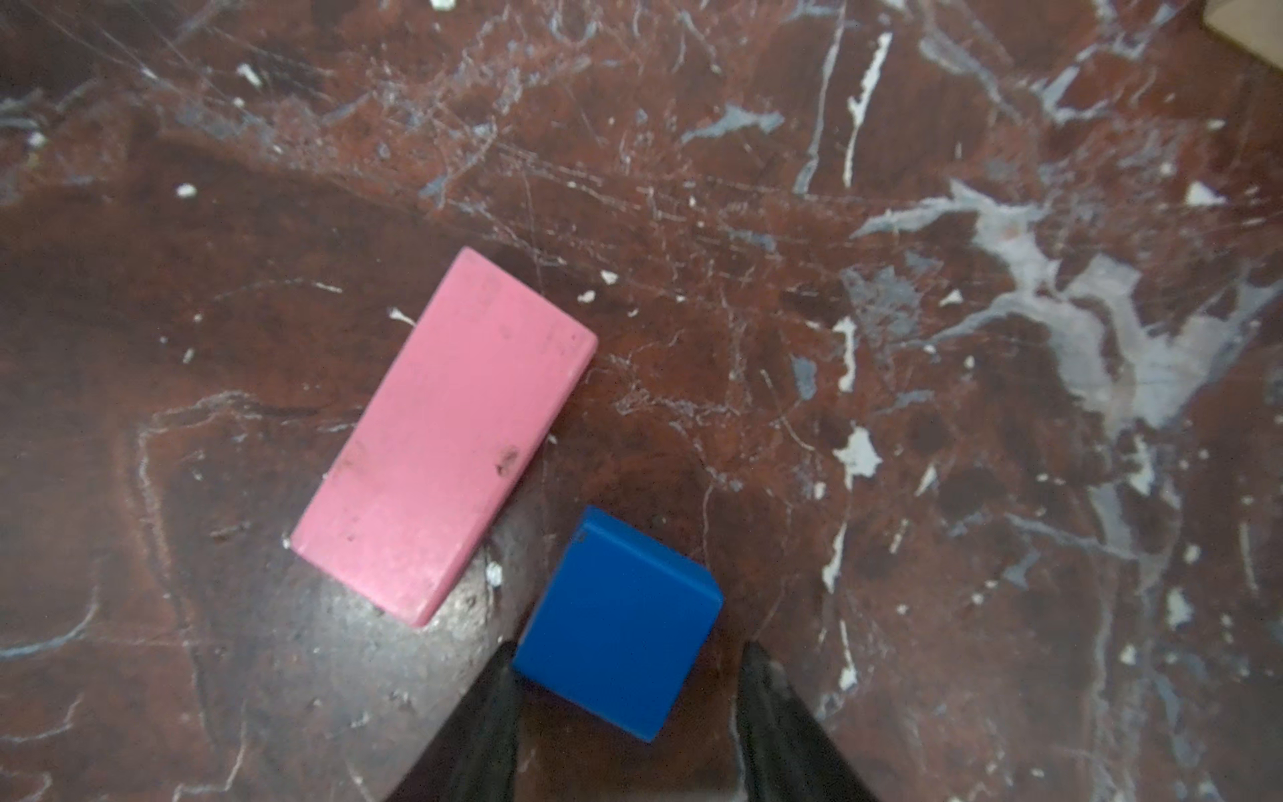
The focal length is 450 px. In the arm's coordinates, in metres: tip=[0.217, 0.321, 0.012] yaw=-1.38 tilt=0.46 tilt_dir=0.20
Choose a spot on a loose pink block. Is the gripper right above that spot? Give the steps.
Loose pink block: pixel (445, 433)
Where the gripper would land: (620, 663)
Offset right in the image ≈ -0.032 m
Offset up in the image ≈ 0.046 m
Image right, in the arm's axes = (cos(yaw), sin(yaw)) = (cos(-1.38), sin(-1.38)) = (0.190, -0.982)
Image up, in the arm's axes = (-sin(yaw), cos(yaw)) = (0.982, 0.190)
Move = offset right * image right + offset up * image up = -0.032 * (0.190, -0.982) + 0.046 * (0.982, 0.190) = (0.039, 0.040) m
Target = tip + move = (0.217, 0.321) + (0.039, 0.040) = (0.256, 0.361) m
Length of the move = sqrt(0.039^2 + 0.040^2) = 0.056 m
Lined up (within 0.02 m)? 0.056 >= 0.02, so no
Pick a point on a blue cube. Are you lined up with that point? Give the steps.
Blue cube: pixel (619, 625)
Where the gripper would land: (620, 663)
Offset right in the image ≈ 0.000 m
Offset up in the image ≈ 0.014 m
Image right, in the arm's axes = (cos(yaw), sin(yaw)) = (cos(-1.38), sin(-1.38)) = (0.190, -0.982)
Image up, in the arm's axes = (-sin(yaw), cos(yaw)) = (0.982, 0.190)
Move = offset right * image right + offset up * image up = 0.000 * (0.190, -0.982) + 0.014 * (0.982, 0.190) = (0.014, 0.003) m
Target = tip + move = (0.217, 0.321) + (0.014, 0.003) = (0.231, 0.324) m
Length of the move = sqrt(0.014^2 + 0.003^2) = 0.014 m
Lined up (within 0.02 m)? 0.014 < 0.02, so yes
